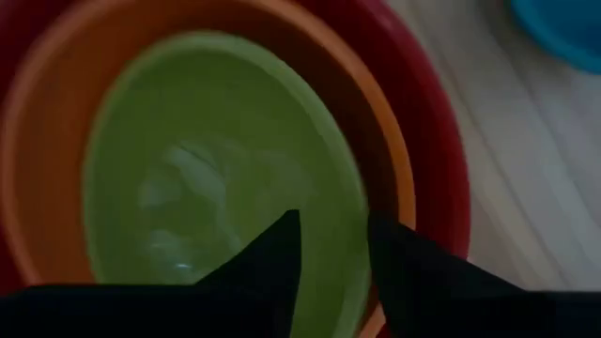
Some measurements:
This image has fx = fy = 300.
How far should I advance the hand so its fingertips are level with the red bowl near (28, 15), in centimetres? 7.7 cm
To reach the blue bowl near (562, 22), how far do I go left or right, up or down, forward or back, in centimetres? right: 15.9 cm, then up: 7.8 cm, then forward: 12.3 cm
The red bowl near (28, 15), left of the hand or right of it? left
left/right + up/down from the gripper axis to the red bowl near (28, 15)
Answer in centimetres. left: 15.1 cm, then up: 7.6 cm
